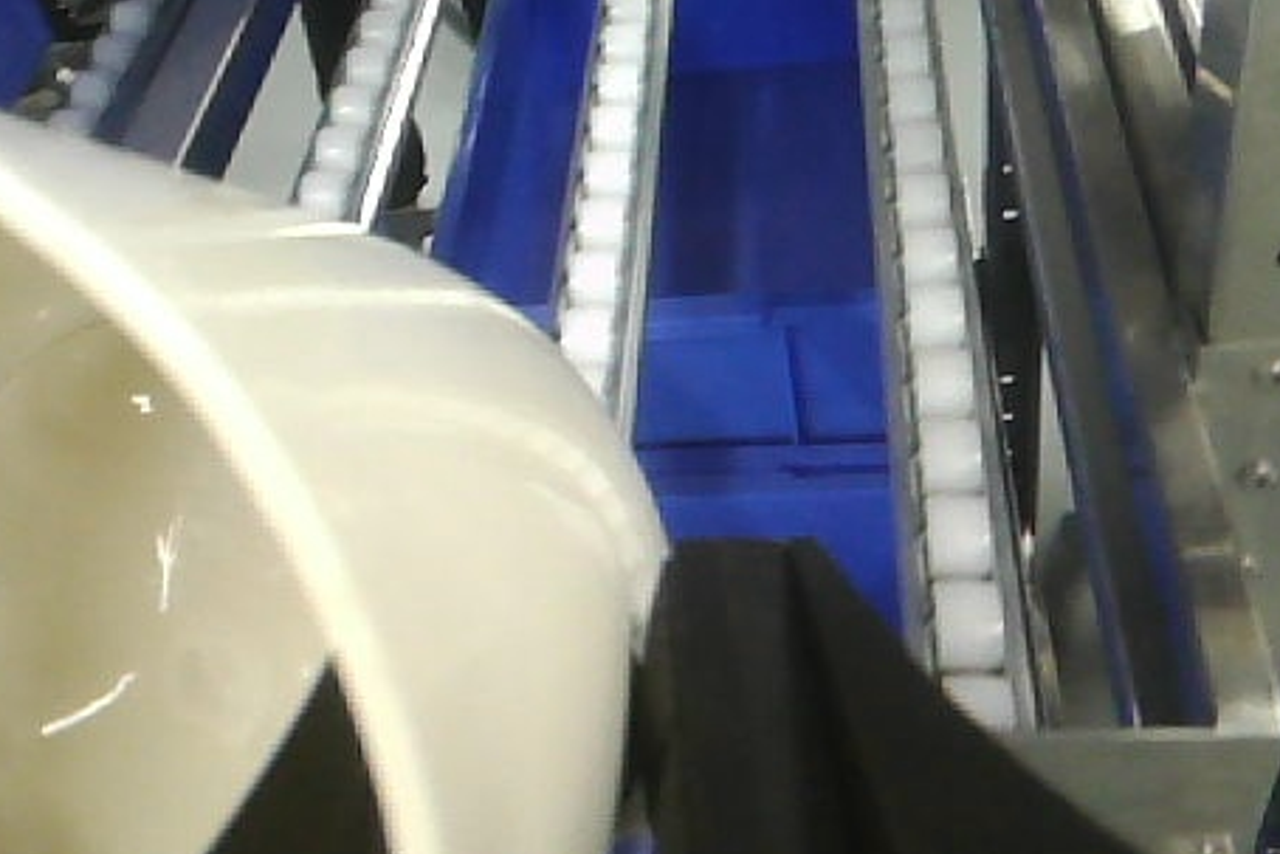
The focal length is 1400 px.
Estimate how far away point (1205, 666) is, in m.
0.424
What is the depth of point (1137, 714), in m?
0.446
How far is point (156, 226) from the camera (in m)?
0.087
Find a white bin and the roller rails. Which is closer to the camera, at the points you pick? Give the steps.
White bin: at (117, 567), depth: about 17.0 cm
Roller rails: at (621, 57), depth: about 75.3 cm
Comparison: 17.0 < 75.3
Answer: white bin
